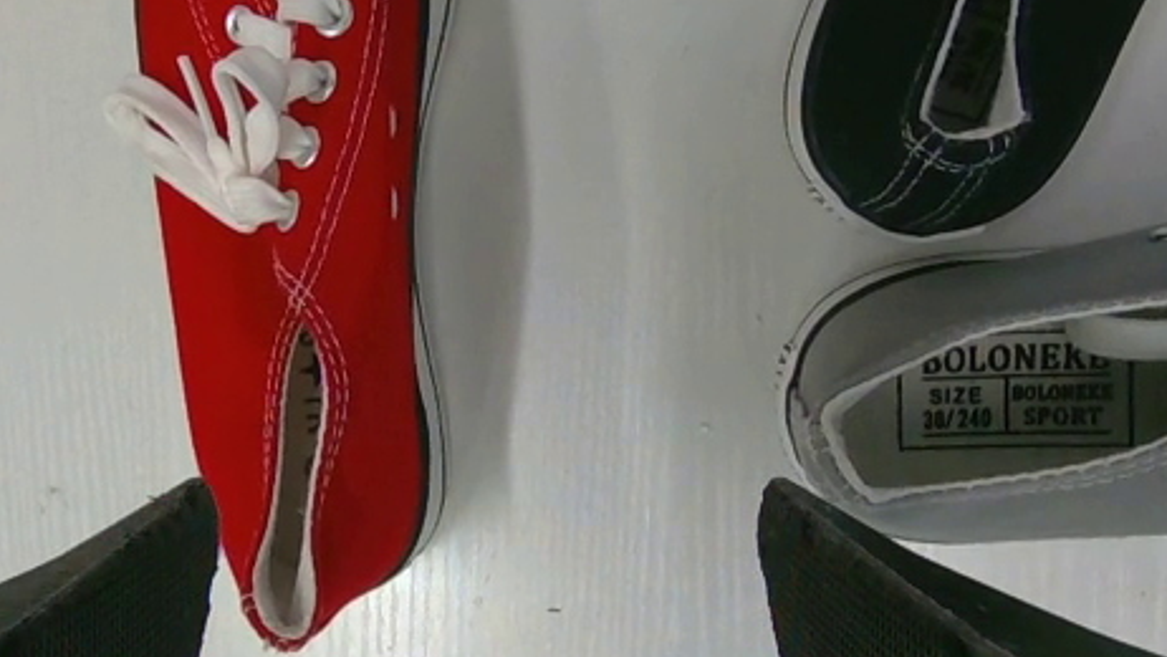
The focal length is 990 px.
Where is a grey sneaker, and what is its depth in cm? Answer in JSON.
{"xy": [1110, 387], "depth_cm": 22.0}
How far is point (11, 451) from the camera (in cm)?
31.5
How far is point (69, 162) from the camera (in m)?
0.300
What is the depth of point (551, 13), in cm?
26.1
